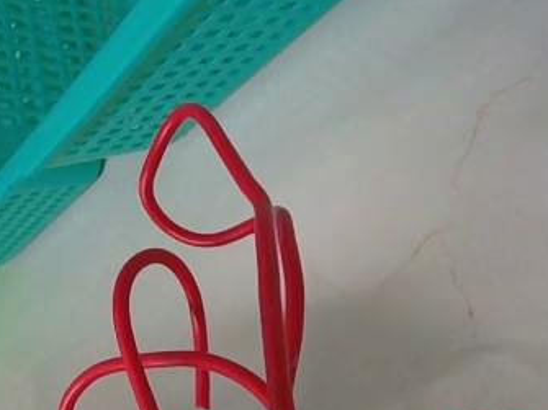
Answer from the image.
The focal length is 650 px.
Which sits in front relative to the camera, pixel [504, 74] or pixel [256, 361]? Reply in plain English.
Comparing how far pixel [504, 74] and pixel [256, 361] are from the camera, the nearer is pixel [504, 74].
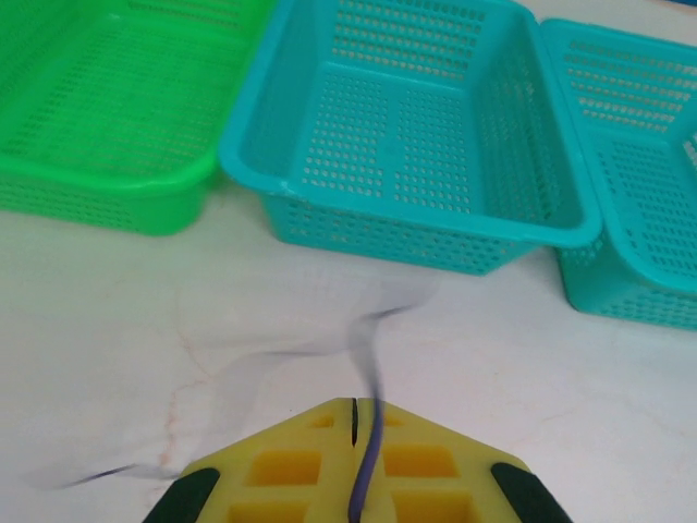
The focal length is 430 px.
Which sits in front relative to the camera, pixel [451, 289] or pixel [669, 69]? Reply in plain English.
Comparing how far pixel [451, 289] and pixel [669, 69] are from the camera, the nearer is pixel [451, 289].
